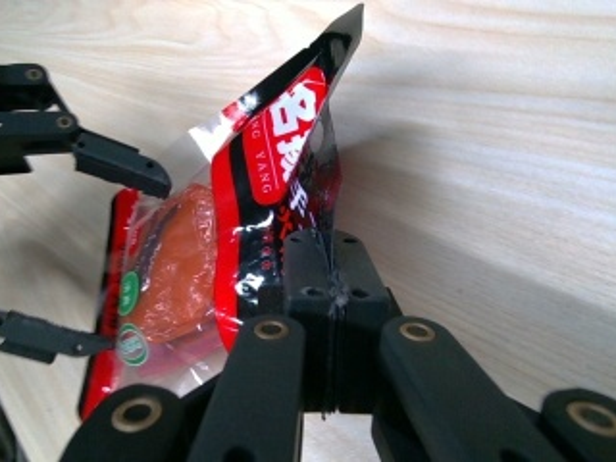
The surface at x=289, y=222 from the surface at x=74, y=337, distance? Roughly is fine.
93 millimetres

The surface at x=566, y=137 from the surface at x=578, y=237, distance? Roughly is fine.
31 millimetres

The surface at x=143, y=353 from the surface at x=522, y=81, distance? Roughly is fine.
154 millimetres

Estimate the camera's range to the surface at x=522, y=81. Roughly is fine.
140 millimetres

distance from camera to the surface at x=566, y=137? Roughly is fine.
128 millimetres

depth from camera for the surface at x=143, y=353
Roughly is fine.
138 millimetres

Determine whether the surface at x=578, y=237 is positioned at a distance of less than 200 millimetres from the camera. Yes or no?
yes

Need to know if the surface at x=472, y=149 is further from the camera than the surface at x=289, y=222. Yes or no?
yes

